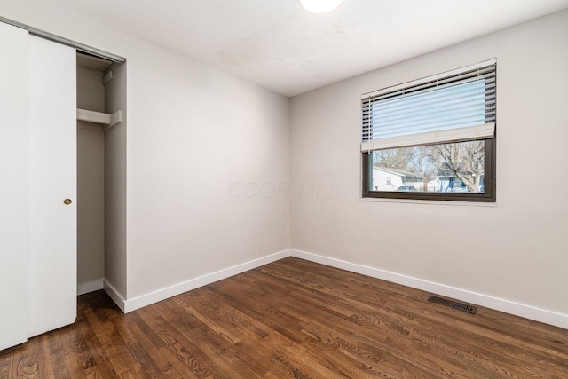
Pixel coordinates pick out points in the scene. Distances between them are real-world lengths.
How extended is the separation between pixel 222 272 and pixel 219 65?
256 centimetres

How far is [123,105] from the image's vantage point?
2434 mm

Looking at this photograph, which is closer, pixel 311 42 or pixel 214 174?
pixel 311 42

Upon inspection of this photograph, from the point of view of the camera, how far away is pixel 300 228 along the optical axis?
4090 millimetres

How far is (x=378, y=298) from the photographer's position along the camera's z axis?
104 inches

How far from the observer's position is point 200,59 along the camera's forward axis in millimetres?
2877

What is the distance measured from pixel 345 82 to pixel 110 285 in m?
3.83

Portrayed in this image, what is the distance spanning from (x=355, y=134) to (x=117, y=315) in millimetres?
3356

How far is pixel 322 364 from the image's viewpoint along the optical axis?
1687mm

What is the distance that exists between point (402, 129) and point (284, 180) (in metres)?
1.90

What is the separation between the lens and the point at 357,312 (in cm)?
236

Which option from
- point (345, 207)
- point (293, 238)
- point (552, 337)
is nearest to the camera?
point (552, 337)

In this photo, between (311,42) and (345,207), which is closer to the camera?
(311,42)

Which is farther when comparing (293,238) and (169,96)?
(293,238)

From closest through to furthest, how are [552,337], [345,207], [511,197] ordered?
[552,337] < [511,197] < [345,207]

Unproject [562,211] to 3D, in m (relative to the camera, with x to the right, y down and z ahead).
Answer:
(2.35, 0.19, 2.11)

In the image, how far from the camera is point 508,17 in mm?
2172

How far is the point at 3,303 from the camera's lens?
5.95 feet

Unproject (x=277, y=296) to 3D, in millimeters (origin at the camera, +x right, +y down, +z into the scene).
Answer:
(-72, 1160, 2699)

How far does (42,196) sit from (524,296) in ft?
13.9

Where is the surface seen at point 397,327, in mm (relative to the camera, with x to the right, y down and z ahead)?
(960, 1167, 2119)

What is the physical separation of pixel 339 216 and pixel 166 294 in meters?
2.37

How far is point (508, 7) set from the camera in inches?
80.5
